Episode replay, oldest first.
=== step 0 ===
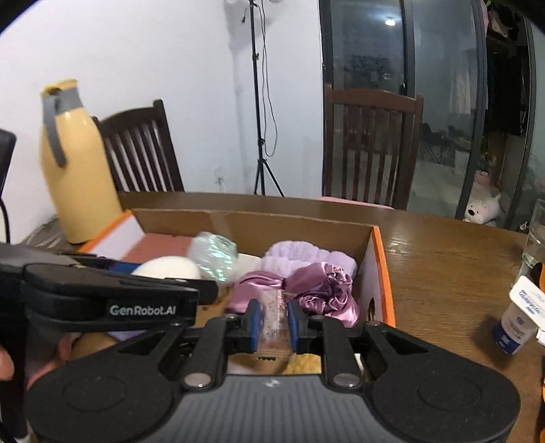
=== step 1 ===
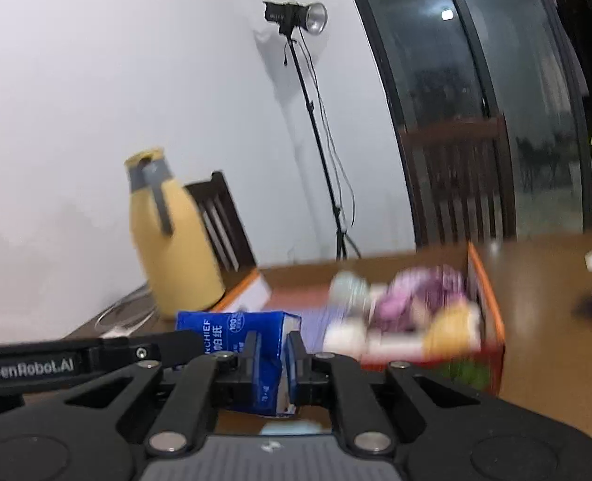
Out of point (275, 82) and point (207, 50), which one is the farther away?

I think point (275, 82).

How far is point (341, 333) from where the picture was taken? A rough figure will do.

Somewhere near 332mm.

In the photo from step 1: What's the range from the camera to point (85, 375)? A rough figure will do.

183mm.

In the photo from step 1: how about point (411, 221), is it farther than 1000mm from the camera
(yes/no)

Yes.

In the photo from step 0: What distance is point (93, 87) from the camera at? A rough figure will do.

Maybe 552mm.

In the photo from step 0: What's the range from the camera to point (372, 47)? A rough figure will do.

Looks like 1198mm.

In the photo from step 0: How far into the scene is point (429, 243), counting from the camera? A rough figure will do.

I'd say 338mm.

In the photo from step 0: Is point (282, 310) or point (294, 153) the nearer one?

Point (282, 310) is closest.

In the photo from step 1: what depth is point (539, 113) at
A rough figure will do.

It's roughly 1538mm from the lens.

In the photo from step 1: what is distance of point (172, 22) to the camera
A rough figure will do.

Roughly 1115mm from the viewpoint.

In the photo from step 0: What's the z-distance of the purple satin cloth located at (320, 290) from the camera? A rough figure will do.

Depth: 199mm.

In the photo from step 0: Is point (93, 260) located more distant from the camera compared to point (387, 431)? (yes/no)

Yes.

